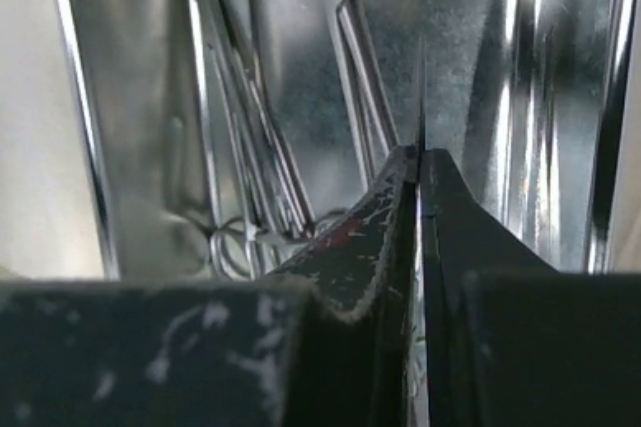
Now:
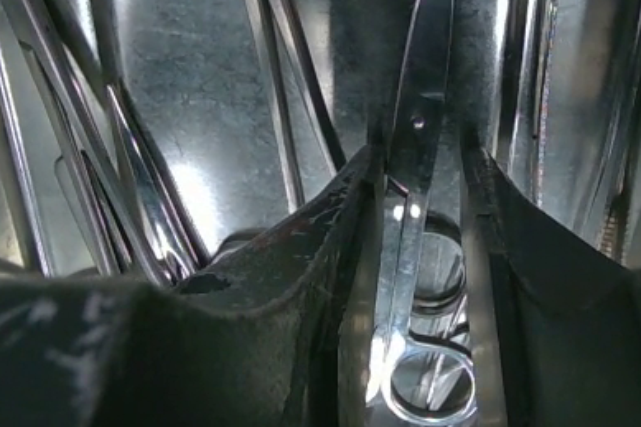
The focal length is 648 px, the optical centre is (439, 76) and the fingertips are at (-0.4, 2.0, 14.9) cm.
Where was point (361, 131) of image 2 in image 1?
[410, 128]
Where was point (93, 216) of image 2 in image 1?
[242, 174]
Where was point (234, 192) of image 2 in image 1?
[328, 167]
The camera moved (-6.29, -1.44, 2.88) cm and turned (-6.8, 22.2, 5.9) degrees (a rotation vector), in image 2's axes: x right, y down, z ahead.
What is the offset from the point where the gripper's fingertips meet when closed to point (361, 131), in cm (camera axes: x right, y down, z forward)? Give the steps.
Match in image 1: (410, 128)
Lens distortion: small
With the camera's turn undone = (410, 128) rotated by (6.8, -22.2, -5.9) degrees = (143, 68)
Shift in x = 143 - 361 = -218 px
Pixels from centre = 143 - 439 = -296 px
Depth = (focal length * move right - pixels from centre * move ahead) / shift = (648 * (-6.29) - (-296) * 2.88) / (-218) = (-4075.92 - (-852.48)) / (-218) = -3223.44 / (-218) = 14.8 cm
Right of the camera = (x - centre x) * depth / focal length = (361 - 439) * 14.8 / 648 = -1.8 cm
Down from the camera = (y - centre y) * depth / focal length = (131 - 76) * 14.8 / 648 = 1.3 cm
Offset = (right, down, depth) - fingertips = (-1.8, 1.3, 14.8) - (-0.4, 2.0, 14.9) = (-1.4, -0.7, -0.1) cm
Between the fingers? maybe
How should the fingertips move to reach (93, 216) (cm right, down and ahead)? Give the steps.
Match in image 1: (242, 174)
Lens distortion: small
With the camera's turn undone = (242, 174) rotated by (6.8, -22.2, -5.9) degrees = (-71, 147)
Shift in x = -71 - 93 = -164 px
Pixels from centre = -71 - 439 = -510 px
Depth = (focal length * move right - pixels from centre * move ahead) / shift = (648 * (-6.29) - (-510) * 2.88) / (-164) = (-4075.92 - (-1468.8)) / (-164) = -2607.12 / (-164) = 15.9 cm
Right of the camera = (x - centre x) * depth / focal length = (93 - 439) * 15.9 / 648 = -8.5 cm
Down from the camera = (y - centre y) * depth / focal length = (216 - 76) * 15.9 / 648 = 3.4 cm
Offset = (right, down, depth) - fingertips = (-8.5, 3.4, 15.9) - (-0.4, 2.0, 14.9) = (-8.1, 1.4, 1.0) cm
Between the fingers? no
